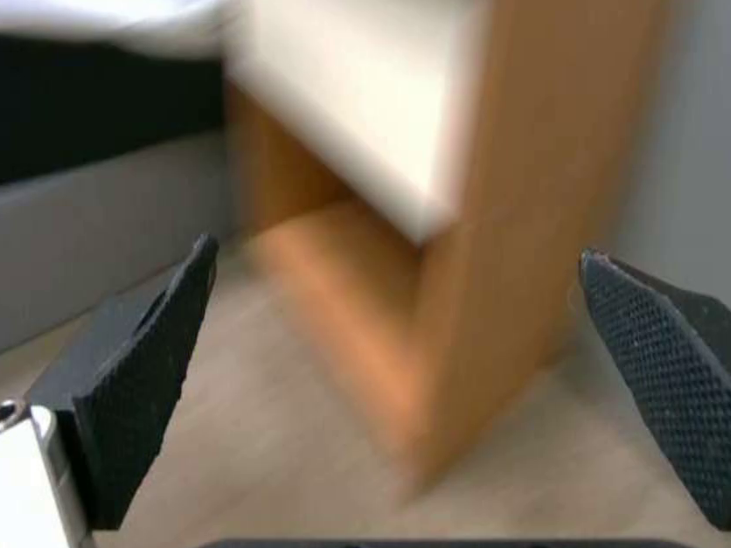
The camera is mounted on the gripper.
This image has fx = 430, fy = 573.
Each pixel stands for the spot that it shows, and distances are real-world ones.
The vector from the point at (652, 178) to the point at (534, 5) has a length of 11 in.
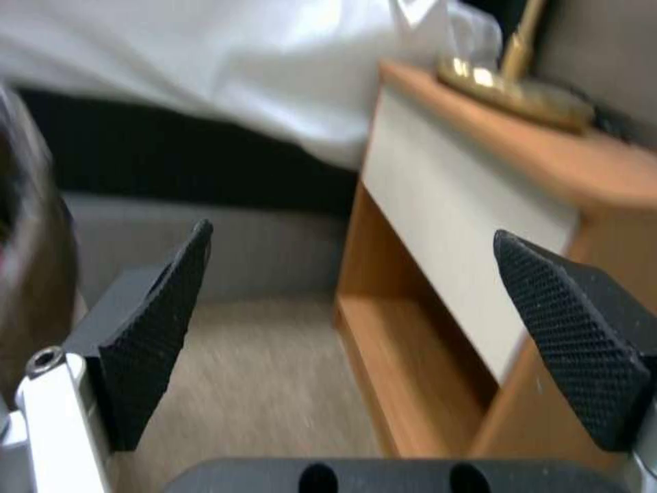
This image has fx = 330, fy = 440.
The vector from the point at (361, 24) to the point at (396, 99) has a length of 4 in.
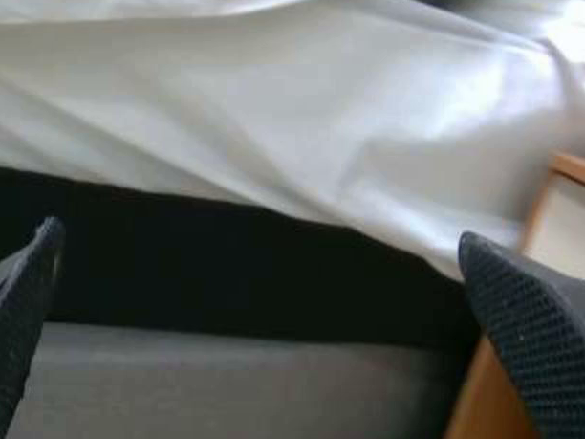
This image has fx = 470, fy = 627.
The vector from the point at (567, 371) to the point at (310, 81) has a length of 14 in.
